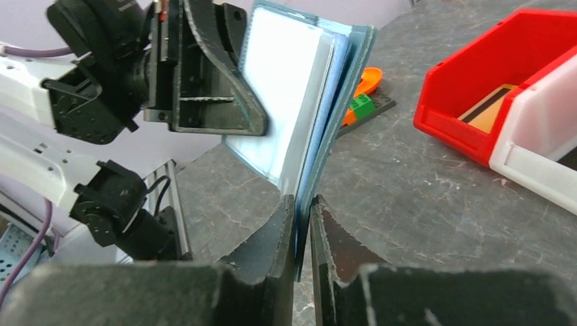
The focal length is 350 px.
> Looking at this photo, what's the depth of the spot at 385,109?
20.6 inches.
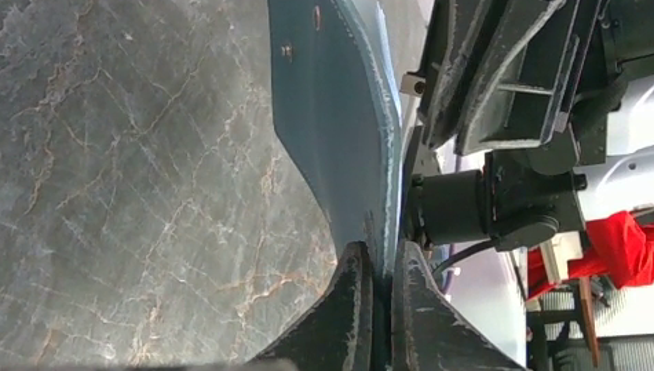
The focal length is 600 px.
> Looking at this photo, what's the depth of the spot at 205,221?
10.7 inches.
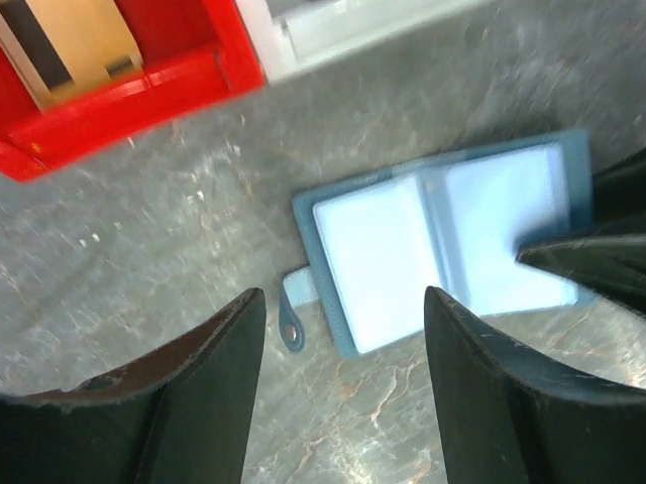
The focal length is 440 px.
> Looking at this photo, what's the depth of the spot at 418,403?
11.3 inches.
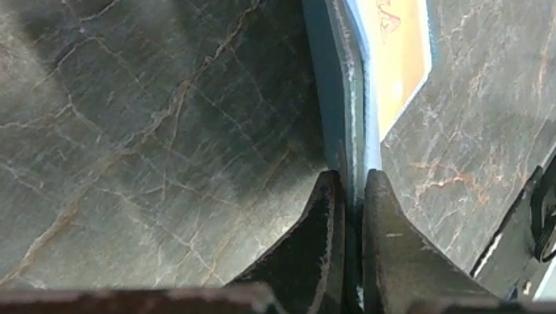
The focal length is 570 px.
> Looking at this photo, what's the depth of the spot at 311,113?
8.0 inches.
